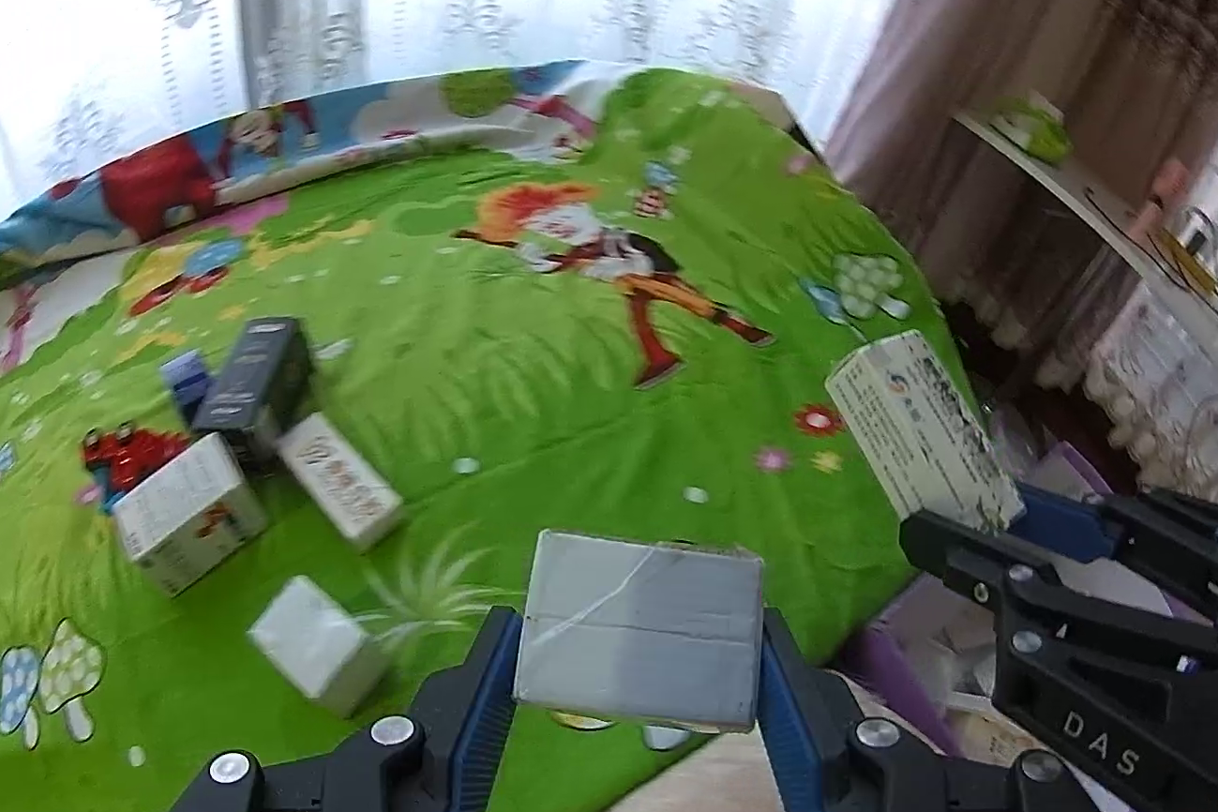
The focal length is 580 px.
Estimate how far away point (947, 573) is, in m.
0.140
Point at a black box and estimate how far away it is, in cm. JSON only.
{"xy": [258, 390], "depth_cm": 24.6}
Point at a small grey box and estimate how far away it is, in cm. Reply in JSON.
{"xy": [628, 631], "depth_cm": 9.9}
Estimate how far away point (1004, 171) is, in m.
1.051
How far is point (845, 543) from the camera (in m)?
0.302
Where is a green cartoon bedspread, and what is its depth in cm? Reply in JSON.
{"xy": [576, 296], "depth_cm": 38.1}
